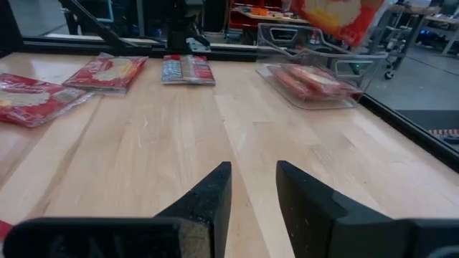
If this image were projected onto a thin translucent screen, which side of the red wrapper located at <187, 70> would the top red popcorn packet located at <341, 17> seem to be on, left or right, to someone standing behind the screen?
(1) right
(2) left
2

Which would a vertical shutter slit moving right-to-left across the frame expose last, the red wrapper or the top red popcorn packet located at <341, 17>?
(1) the top red popcorn packet
(2) the red wrapper
2

If the image were displayed upside down on a monitor, which of the top red popcorn packet located at <341, 17> or the red wrapper would a viewer see further up the screen?
(1) the red wrapper
(2) the top red popcorn packet
1

Reading the picture as a north-up map, is the top red popcorn packet located at <341, 17> further south than the red wrapper?
(1) yes
(2) no
2

